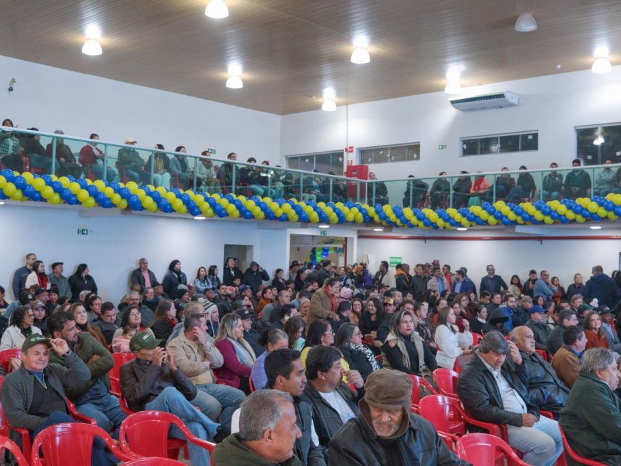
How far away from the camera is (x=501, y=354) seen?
561 centimetres

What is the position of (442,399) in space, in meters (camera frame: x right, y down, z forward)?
(1.07, 1.35, 5.73)

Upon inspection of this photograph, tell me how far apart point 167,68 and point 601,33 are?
1040 centimetres

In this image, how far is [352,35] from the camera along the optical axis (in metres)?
15.4

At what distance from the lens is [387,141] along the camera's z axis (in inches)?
852

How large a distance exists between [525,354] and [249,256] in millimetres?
13741

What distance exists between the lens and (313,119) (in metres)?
23.3

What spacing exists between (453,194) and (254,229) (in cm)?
557

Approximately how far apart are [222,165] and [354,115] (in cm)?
798

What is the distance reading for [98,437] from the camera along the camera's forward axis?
455cm

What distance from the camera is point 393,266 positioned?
2155cm

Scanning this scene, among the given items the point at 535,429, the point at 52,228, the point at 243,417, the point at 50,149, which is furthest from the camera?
the point at 52,228

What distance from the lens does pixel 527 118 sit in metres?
18.8

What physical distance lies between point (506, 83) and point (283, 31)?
23.6ft

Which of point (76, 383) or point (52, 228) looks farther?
point (52, 228)

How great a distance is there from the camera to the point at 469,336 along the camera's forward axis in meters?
9.15

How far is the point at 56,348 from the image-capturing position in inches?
216

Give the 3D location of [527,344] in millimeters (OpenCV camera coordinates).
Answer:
(1944, 997, 6340)

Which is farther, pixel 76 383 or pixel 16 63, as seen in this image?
pixel 16 63

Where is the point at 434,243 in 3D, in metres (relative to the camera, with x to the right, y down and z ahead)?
(3.63, 0.31, 20.76)

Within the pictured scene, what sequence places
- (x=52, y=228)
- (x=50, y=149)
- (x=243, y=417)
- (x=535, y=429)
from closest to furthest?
(x=243, y=417) → (x=535, y=429) → (x=50, y=149) → (x=52, y=228)

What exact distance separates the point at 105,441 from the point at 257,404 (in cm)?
184

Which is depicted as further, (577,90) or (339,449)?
(577,90)
